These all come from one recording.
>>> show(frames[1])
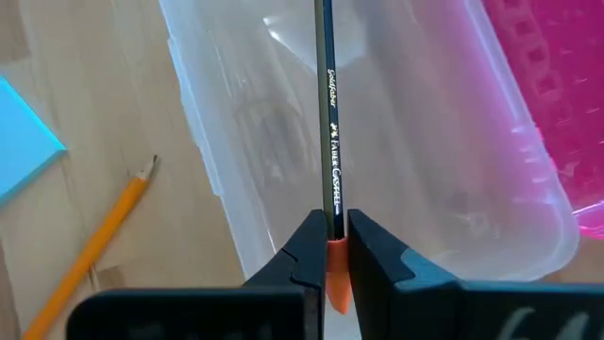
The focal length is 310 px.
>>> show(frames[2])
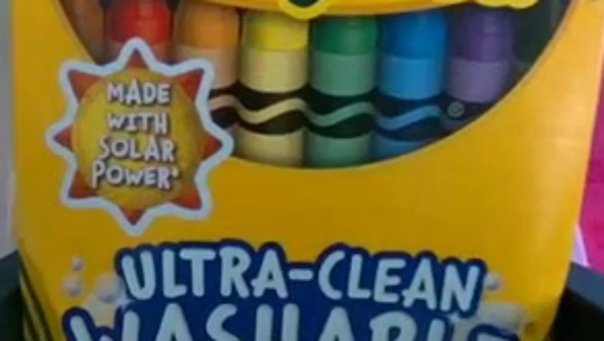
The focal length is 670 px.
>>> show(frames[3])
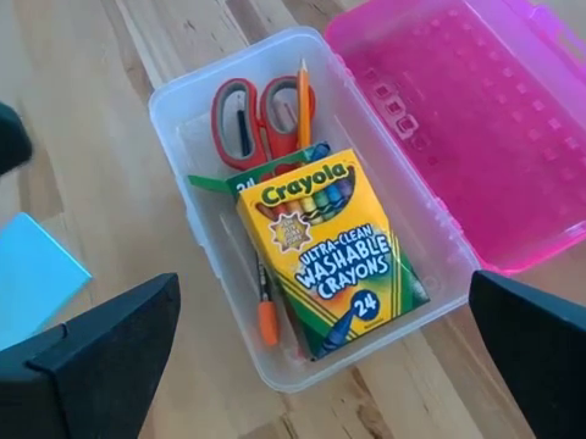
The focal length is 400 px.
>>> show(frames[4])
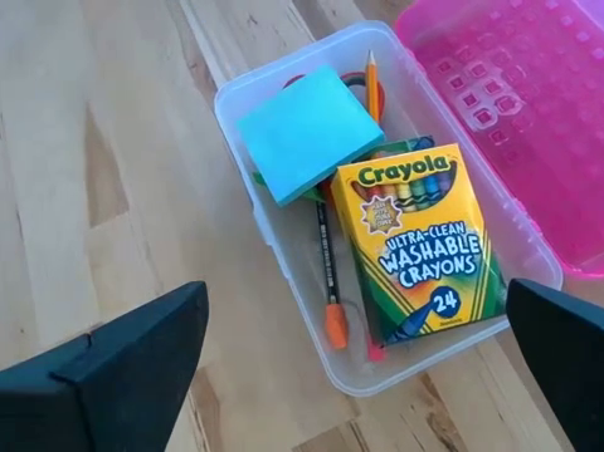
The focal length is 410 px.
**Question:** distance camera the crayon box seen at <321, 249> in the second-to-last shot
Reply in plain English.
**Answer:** Somewhere near 207 mm.

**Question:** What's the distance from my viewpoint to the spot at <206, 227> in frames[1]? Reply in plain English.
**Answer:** That's 164 mm.

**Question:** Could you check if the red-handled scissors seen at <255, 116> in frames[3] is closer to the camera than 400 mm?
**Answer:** Yes.

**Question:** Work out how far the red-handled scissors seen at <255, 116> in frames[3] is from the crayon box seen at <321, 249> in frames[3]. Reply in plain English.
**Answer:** Around 121 mm.

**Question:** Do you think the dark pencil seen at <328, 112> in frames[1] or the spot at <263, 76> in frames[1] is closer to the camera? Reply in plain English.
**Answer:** the dark pencil seen at <328, 112> in frames[1]

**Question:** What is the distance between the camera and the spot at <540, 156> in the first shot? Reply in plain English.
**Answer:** 162 mm or so.

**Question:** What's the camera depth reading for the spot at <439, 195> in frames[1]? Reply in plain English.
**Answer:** 162 mm, roughly.

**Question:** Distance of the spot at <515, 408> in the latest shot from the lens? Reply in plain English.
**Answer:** Approximately 212 mm.

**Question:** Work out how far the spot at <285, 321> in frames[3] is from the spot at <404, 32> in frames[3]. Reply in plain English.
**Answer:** Just about 244 mm.

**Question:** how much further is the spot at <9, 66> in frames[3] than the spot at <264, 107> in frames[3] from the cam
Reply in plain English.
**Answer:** Around 72 mm deeper.

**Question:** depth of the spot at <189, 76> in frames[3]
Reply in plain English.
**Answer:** It's about 280 mm away.

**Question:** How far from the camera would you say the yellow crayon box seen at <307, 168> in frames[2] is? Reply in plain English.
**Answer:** I'd say 74 mm.

